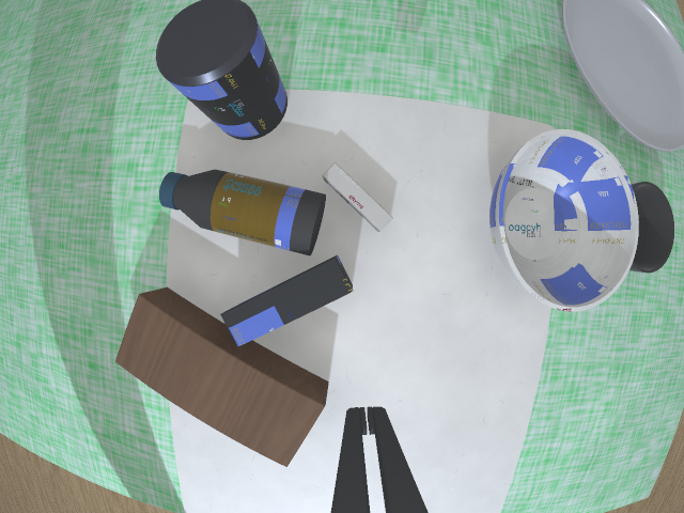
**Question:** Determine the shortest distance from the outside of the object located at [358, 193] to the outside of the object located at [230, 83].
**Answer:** 6.2 cm

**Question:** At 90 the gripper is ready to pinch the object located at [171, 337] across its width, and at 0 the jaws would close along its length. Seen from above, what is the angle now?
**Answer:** 30°

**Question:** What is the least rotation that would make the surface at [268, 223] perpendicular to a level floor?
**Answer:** 70°

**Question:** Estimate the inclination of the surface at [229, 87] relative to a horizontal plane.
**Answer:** 90°

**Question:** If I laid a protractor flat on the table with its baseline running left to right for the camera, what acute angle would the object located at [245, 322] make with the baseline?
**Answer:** 26°

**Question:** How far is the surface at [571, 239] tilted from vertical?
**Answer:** 44°

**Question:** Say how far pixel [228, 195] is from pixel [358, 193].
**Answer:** 9.8 cm

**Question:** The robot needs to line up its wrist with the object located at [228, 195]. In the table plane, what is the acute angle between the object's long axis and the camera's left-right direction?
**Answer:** 14°

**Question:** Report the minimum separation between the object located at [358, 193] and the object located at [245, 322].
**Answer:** 3.6 cm

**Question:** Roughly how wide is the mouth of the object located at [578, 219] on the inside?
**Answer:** 13.0 cm

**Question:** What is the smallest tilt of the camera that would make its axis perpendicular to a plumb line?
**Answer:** 88°

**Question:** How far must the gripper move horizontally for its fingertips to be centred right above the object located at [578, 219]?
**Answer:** 18.4 cm

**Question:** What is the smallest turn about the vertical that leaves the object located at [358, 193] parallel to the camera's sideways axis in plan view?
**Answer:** 44°

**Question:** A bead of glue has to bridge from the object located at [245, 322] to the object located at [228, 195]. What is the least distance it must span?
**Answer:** 0.9 cm

